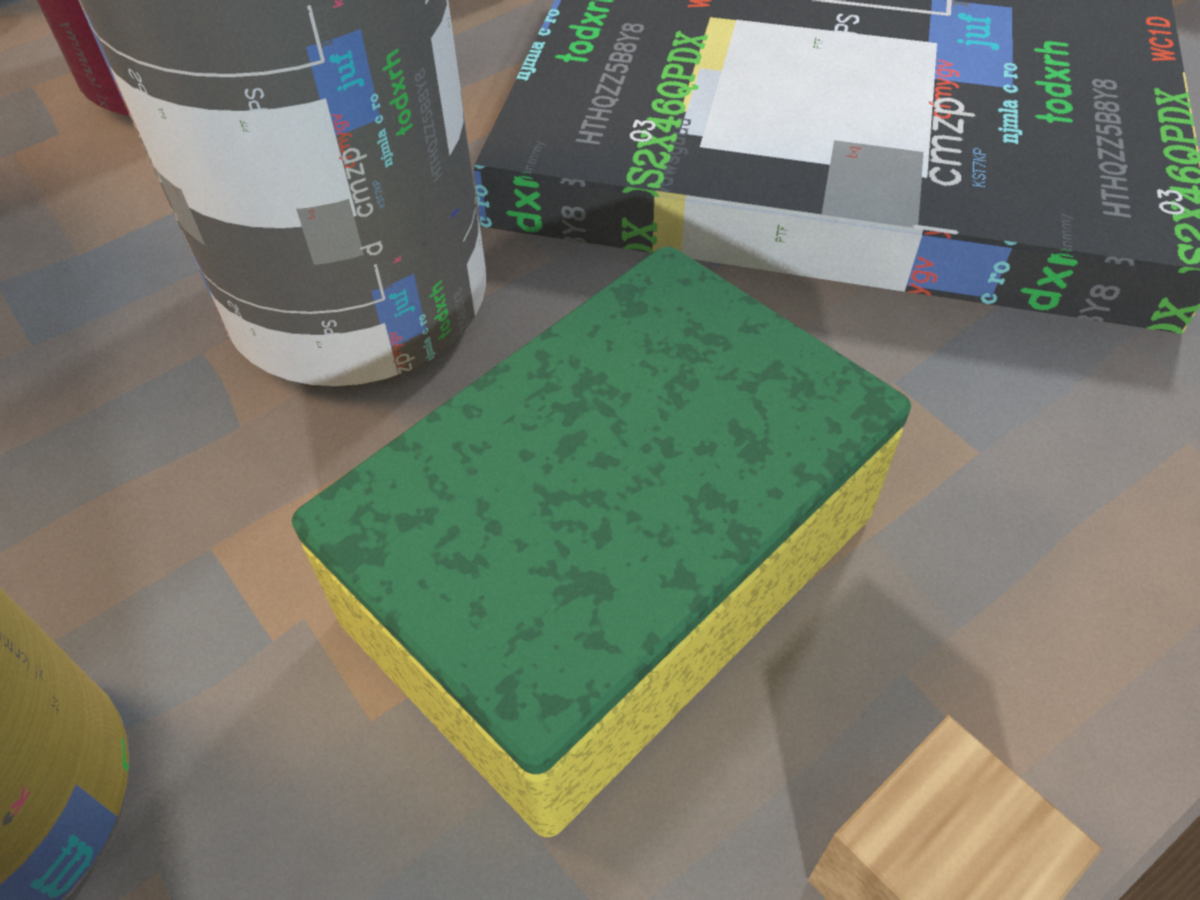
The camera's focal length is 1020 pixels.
Operator: dist the spot at column 1124, row 139 to the sponge at column 602, row 525?
A) 186mm
B) 109mm
Robot: A) 186mm
Operator: between the spot at column 1124, row 139 and the cube at column 954, row 833 which is further from camera
A) the cube at column 954, row 833
B) the spot at column 1124, row 139
Robot: B) the spot at column 1124, row 139
Operator: Range to the sponge at column 602, row 525?
A) 169mm
B) 117mm
C) 246mm
D) 356mm
Robot: A) 169mm
Operator: If I'm looking through this camera, how far away is the spot at column 333, row 67?
A) 171mm
B) 375mm
C) 1790mm
D) 819mm
Robot: A) 171mm
Operator: What's the length of the vector from the spot at column 667, row 102 to the cube at column 954, row 833?
A) 115mm
B) 333mm
C) 196mm
D) 565mm
Robot: C) 196mm
Operator: From where this photo was taken, how far away is the spot at column 713, row 341?
A) 194mm
B) 136mm
C) 96mm
Robot: A) 194mm
Operator: For this image, determine the depth of the spot at column 357, row 297.
A) 61mm
B) 211mm
C) 113mm
D) 33mm
Robot: B) 211mm
